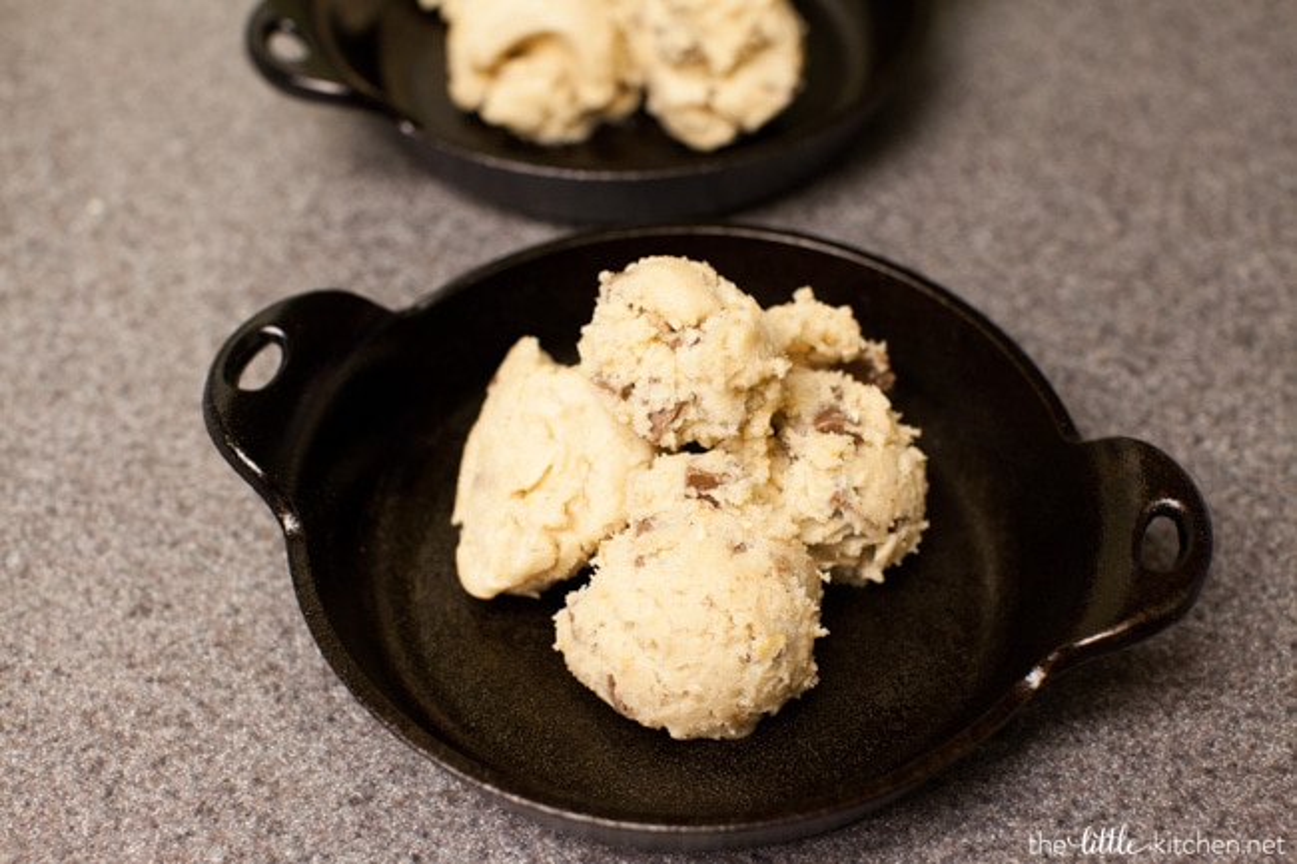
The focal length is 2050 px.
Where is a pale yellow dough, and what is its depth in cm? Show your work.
Location: (693, 491)
Edge pixels: (569, 667), (825, 304)
Span in pixels = sqrt((825 - 569)^2 + (667 - 304)^2) = 444 px
True span ≈ 8.6 cm
Distance from the camera = focal length * true span / span in pixels = 2050 * 8.6 / 444 = 39.7 cm
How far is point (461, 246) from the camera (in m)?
0.53
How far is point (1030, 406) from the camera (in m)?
0.42
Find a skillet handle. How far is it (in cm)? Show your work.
Location: (1132, 547)
Edge pixels: (1120, 647), (1156, 447)
Span in pixels = sqrt((1156 - 1120)^2 + (647 - 447)^2) = 203 px
True span ≈ 3.7 cm
Distance from the camera = focal length * true span / span in pixels = 2050 * 3.7 / 203 = 37.4 cm
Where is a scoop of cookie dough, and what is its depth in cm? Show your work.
Location: (695, 623)
Edge pixels: (555, 625), (819, 621)
Span in pixels = sqrt((819 - 555)^2 + (625 - 621)^2) = 264 px
True span ≈ 4.9 cm
Distance from the camera = focal length * true span / span in pixels = 2050 * 4.9 / 264 = 38.0 cm
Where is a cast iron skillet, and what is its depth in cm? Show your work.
Location: (882, 641)
Edge pixels: (220, 449), (1194, 593)
Span in pixels = sqrt((1194 - 220)^2 + (593 - 449)^2) = 985 px
True span ≈ 19.7 cm
Distance from the camera = focal length * true span / span in pixels = 2050 * 19.7 / 985 = 41.0 cm
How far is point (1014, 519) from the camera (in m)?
0.43
